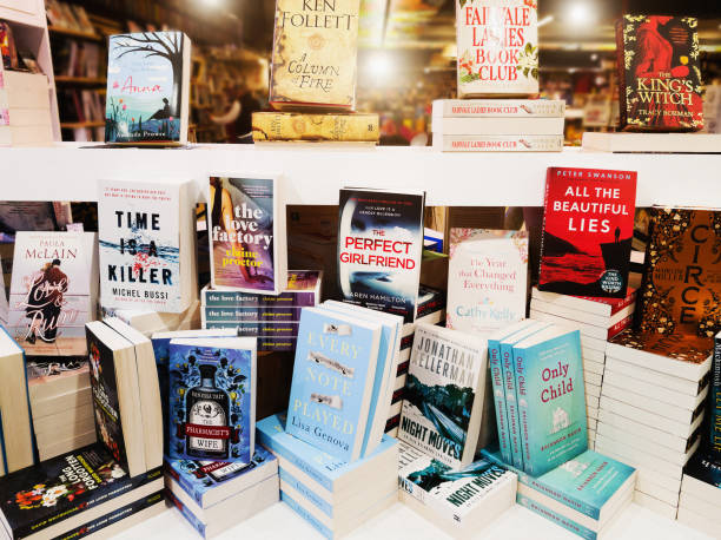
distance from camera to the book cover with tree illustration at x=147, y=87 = 1.3 metres
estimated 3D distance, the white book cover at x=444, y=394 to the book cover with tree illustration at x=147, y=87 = 0.7 metres
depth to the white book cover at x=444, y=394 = 1.2 metres
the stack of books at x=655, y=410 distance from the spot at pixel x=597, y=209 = 0.3 metres
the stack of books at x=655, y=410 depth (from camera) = 1.2 metres
